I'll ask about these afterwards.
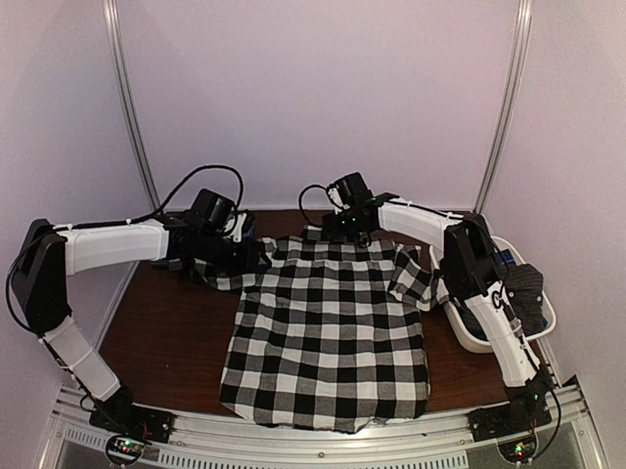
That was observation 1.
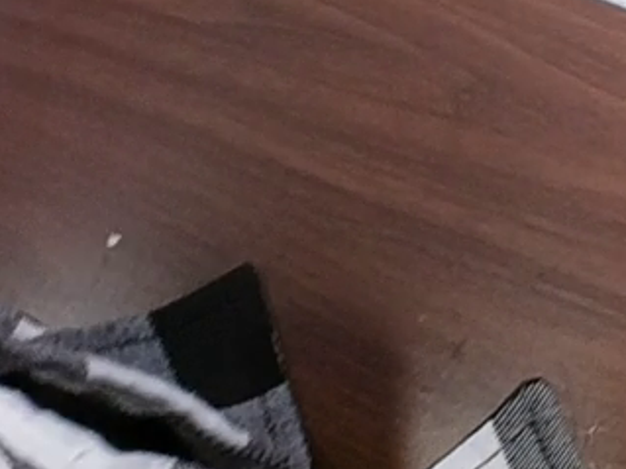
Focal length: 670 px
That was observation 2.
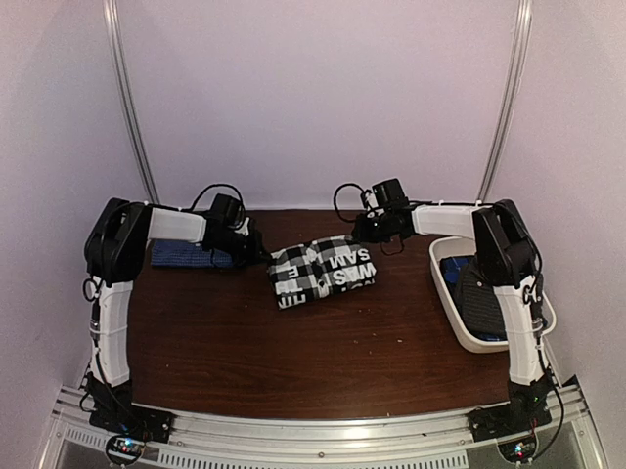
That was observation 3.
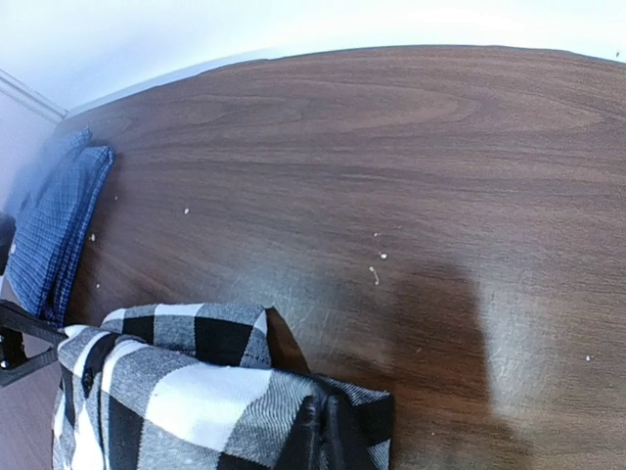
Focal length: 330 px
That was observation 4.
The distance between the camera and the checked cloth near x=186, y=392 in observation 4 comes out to eleven centimetres.
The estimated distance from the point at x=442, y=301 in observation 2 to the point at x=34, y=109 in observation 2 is fourteen centimetres.
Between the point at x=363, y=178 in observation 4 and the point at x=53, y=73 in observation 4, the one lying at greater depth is the point at x=53, y=73 in observation 4.
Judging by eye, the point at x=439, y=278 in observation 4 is fourteen centimetres from the camera.
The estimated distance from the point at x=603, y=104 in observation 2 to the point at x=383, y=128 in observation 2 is seven centimetres.
